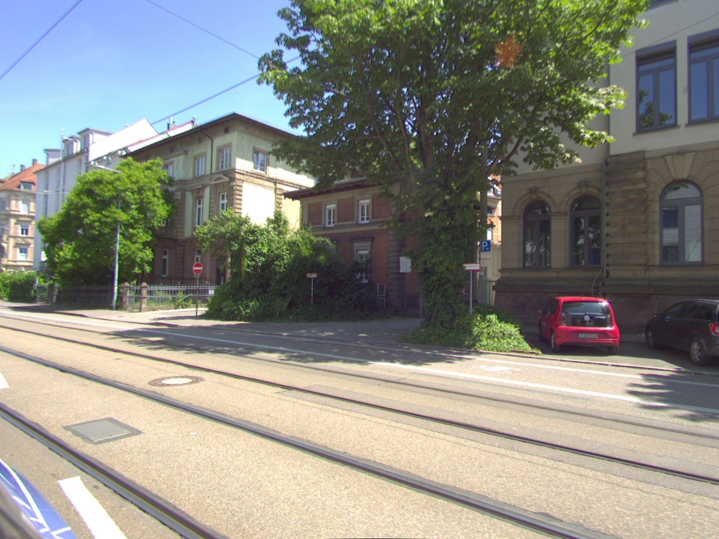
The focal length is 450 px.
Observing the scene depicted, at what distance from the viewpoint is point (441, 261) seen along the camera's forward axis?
13782 mm

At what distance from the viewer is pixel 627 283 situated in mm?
15655

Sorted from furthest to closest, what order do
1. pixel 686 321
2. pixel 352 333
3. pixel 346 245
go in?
pixel 346 245 > pixel 352 333 > pixel 686 321

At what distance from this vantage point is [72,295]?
3462 cm

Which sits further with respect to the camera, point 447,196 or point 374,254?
point 374,254

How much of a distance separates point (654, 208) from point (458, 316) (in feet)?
27.8

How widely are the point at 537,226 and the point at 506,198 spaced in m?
3.08

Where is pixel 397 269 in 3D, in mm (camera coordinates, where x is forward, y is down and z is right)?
(23457, 0, 2015)

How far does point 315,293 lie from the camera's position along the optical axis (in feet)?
70.6

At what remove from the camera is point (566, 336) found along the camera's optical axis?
1128 centimetres

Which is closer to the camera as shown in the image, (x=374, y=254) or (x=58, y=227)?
(x=374, y=254)

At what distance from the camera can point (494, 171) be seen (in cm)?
1224

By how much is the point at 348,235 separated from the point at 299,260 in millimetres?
6020

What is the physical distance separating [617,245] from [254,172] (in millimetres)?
24838

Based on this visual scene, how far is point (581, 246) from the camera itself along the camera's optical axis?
67.7 feet

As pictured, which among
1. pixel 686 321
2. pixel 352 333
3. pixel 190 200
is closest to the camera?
pixel 686 321

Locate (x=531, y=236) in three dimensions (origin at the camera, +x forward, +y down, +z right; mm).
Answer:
(21513, -1541, 8401)

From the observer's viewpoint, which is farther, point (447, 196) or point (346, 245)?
point (346, 245)

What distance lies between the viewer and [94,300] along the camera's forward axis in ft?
104

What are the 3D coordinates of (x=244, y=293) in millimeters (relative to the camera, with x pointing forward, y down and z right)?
(21589, 1104, -5440)

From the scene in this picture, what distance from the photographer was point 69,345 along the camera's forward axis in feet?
36.4

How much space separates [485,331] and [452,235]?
9.81 feet

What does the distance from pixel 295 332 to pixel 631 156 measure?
1373cm
